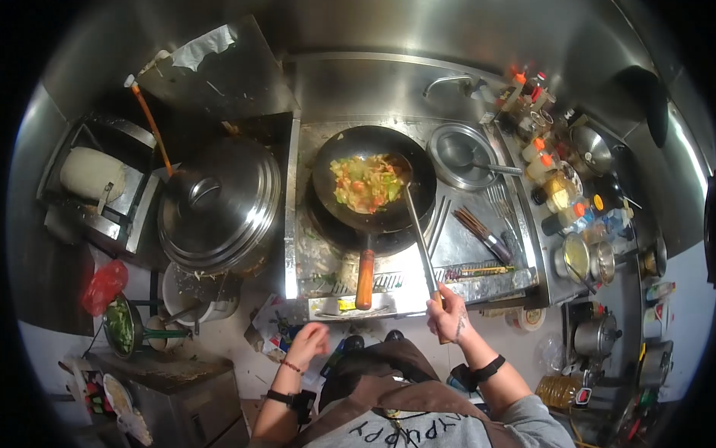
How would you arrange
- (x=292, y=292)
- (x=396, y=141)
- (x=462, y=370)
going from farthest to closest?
(x=396, y=141) → (x=292, y=292) → (x=462, y=370)

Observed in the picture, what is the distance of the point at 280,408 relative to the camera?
1.100 ft

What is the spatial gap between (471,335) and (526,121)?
2.914 ft

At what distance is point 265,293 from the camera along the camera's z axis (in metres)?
1.331

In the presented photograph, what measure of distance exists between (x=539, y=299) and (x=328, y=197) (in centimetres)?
83.2

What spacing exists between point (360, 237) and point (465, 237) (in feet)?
1.318

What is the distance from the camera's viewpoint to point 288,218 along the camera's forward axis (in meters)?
0.701

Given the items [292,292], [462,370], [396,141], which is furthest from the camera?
[396,141]

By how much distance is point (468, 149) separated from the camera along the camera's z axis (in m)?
0.882

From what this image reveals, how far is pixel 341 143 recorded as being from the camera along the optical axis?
2.360 feet

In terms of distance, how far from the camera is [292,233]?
692 millimetres

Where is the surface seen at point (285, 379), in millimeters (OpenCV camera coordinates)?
(-148, 308, 378)

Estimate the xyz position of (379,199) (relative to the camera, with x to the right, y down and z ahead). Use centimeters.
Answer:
(6.0, -6.9, 66.8)

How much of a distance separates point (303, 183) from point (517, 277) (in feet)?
2.675

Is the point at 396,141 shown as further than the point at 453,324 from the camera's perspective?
Yes

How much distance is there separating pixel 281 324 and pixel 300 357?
0.987 meters

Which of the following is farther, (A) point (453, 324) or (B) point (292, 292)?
(B) point (292, 292)

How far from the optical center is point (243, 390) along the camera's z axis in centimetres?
114.7

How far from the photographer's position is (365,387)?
287 millimetres

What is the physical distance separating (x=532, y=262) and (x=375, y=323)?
3.117ft

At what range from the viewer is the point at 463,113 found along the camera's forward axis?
0.967m

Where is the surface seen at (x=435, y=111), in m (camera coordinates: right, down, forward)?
(0.369, -0.543, 0.995)
